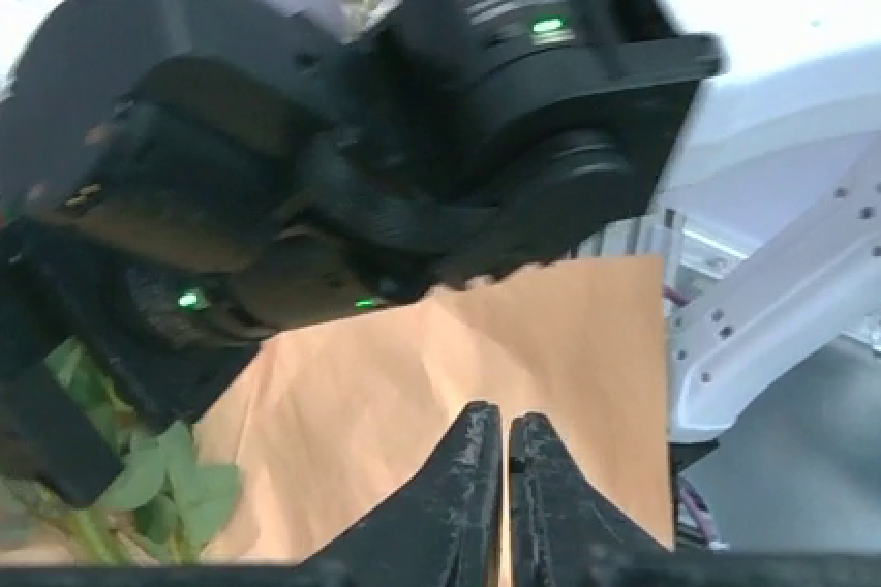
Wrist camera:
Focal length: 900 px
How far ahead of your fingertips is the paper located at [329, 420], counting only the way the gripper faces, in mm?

215 mm

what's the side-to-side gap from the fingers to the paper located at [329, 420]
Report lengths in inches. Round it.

4 in to the left

